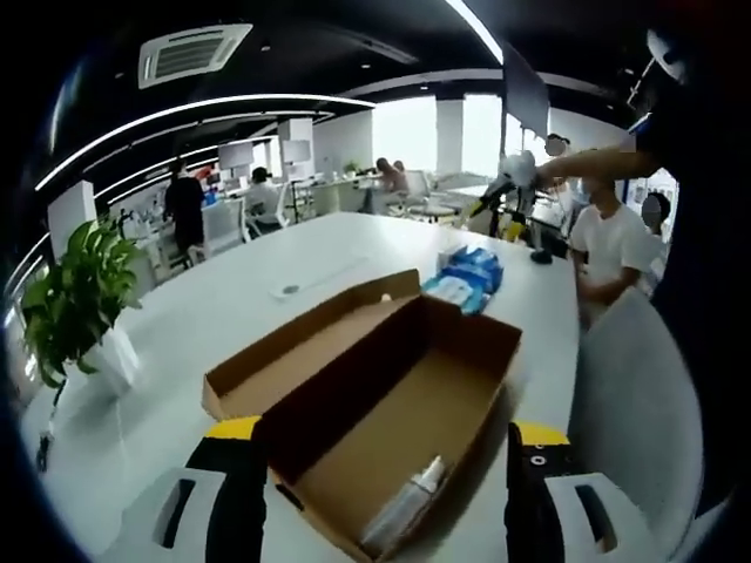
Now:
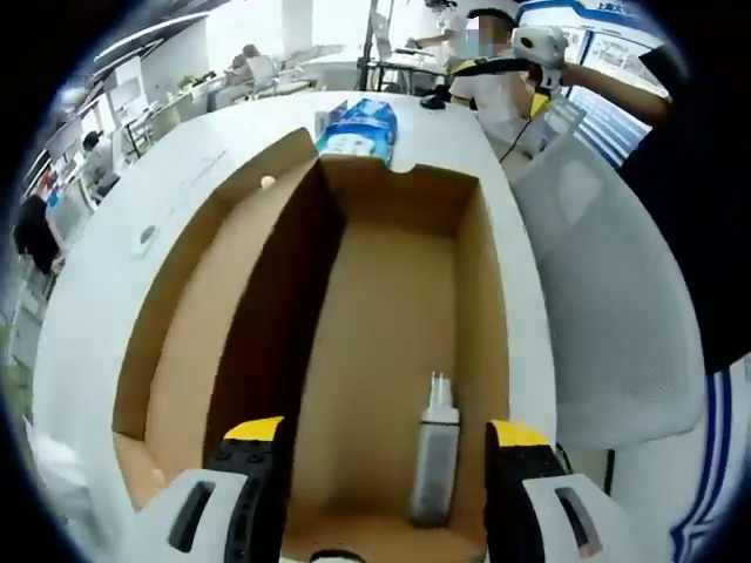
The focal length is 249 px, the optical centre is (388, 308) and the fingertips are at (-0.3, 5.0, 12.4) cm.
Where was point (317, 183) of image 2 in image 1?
[414, 311]
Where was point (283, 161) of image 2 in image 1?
[399, 288]
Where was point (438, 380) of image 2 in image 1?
[435, 462]
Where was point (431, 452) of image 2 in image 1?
[402, 502]
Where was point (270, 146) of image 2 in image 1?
[394, 274]
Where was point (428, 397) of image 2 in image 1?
[423, 469]
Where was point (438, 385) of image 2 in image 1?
[433, 465]
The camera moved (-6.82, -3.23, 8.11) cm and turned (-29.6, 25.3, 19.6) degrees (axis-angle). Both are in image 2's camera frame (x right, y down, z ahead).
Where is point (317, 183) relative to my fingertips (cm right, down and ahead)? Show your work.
Match in image 1: (414, 311)
Lens distortion: too large to triangulate
Estimated depth ≈ 20.3 cm
Right of the camera ≈ -6.6 cm
Down from the camera ≈ -11.6 cm
Offset = (right, down, depth) - fingertips = (-6.6, -11.6, 20.3) - (-0.3, 5.0, 12.4) = (-6.3, -16.6, 7.9) cm
Is that point where the fingertips would close? no
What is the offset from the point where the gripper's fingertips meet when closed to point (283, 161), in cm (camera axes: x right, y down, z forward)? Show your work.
Match in image 1: (399, 288)
Lens distortion: too large to triangulate
Estimated depth ≈ 20.6 cm
Right of the camera ≈ -10.8 cm
Down from the camera ≈ -15.1 cm
Offset = (right, down, depth) - fingertips = (-10.8, -15.1, 20.6) - (-0.3, 5.0, 12.4) = (-10.5, -20.1, 8.2) cm
Is that point where the fingertips would close? no
